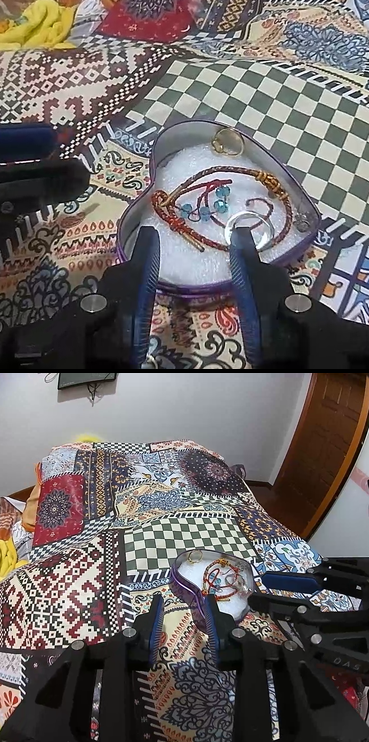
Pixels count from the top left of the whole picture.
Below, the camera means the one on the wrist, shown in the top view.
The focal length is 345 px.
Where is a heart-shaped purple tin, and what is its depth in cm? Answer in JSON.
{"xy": [310, 226], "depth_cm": 16.0}
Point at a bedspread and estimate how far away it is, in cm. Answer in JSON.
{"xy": [312, 120], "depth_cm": 23.3}
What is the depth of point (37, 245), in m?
0.194
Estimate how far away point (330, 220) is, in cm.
19.4
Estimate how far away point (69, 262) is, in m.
0.175
